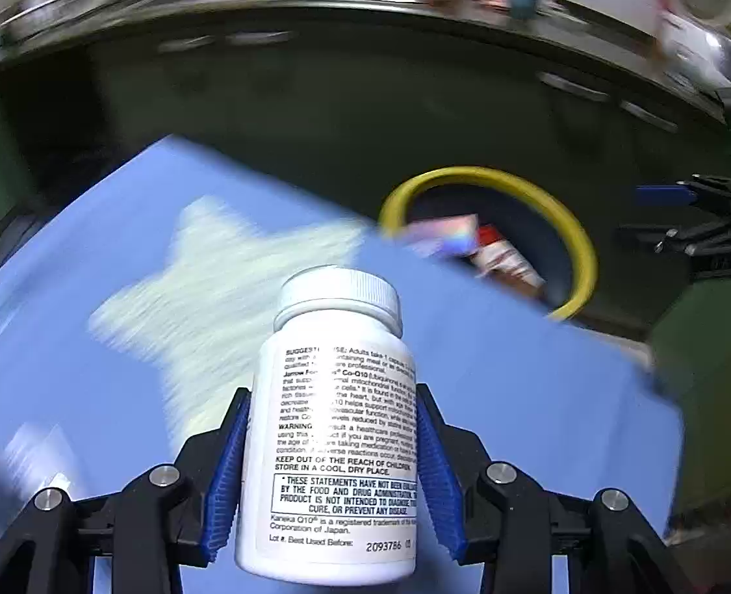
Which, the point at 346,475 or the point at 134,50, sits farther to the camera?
the point at 134,50

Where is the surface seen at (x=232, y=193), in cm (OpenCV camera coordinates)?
(-11.6, -9.2, 33.4)

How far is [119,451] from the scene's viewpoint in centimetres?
19.8

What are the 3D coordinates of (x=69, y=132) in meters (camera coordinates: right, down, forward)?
(-0.907, -0.524, 0.920)

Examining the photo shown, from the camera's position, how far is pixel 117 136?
0.92 meters

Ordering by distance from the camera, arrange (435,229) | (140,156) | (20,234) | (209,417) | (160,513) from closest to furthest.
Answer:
(160,513), (209,417), (140,156), (435,229), (20,234)

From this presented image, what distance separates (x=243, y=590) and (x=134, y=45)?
1.03 meters

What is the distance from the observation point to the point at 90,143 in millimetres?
952

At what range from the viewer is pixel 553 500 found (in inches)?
2.80

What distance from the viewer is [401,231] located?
1.334 feet

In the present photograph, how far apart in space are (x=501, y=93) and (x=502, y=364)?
0.64 meters

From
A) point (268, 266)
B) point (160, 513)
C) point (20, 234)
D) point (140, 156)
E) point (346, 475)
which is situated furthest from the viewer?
point (20, 234)

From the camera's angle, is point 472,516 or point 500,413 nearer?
point 472,516

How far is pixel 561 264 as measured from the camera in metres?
0.45

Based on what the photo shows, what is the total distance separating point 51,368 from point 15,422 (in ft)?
0.17

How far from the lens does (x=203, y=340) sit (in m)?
0.25

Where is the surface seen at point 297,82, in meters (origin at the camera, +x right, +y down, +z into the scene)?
(-0.132, -0.451, 0.746)

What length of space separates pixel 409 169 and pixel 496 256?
0.47 meters

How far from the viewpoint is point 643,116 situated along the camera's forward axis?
60.2 cm

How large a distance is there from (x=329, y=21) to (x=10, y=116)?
1.19 metres

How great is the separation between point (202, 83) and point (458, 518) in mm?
962

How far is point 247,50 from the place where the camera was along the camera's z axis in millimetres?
693

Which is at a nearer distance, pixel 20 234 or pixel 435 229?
pixel 435 229
